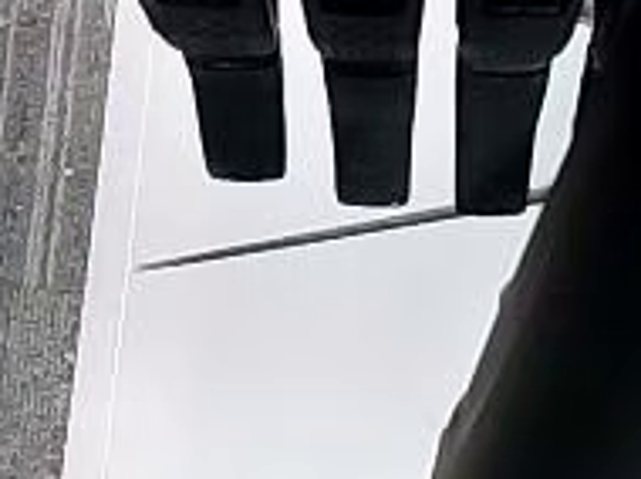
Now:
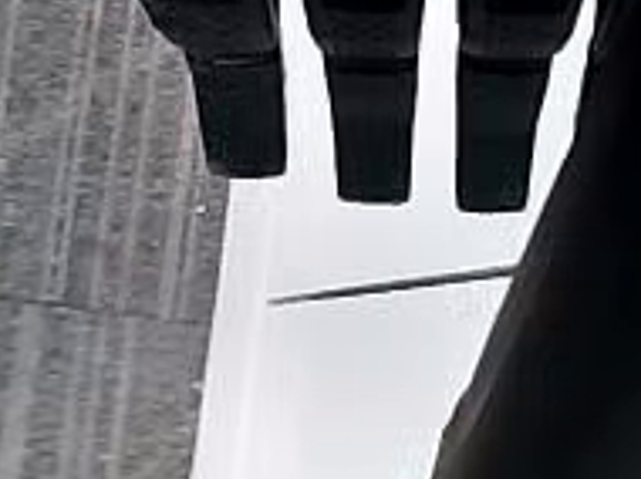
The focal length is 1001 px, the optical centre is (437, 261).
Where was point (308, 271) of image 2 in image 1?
[179, 235]
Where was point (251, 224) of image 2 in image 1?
[120, 188]
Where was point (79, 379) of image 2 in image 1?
out of view
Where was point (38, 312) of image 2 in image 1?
out of view
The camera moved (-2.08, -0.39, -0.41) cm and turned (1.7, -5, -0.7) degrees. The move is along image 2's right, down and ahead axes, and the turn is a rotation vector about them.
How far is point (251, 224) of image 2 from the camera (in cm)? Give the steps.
Same point in image 1: (120, 188)
Lens distortion: small
With the camera's turn undone = (120, 188) rotated by (-1.7, 5, 0.7) degrees = (215, 216)
Disparity in x = 215 − 251 = -36 px
Pixels from centre = 215 − 437 = -222 px
Depth = (focal length × move right − pixels from centre × move ahead) ÷ disparity = (1001 × (-2.08) − (-222) × (-0.41)) ÷ (-36) = (-2082.08 − 91.02) ÷ (-36) = -2173.1 ÷ (-36) = 60.4 cm
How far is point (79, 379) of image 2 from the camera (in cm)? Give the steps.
Same point in image 1: out of view, so can't triangulate
Depth ≈ 59.6 cm
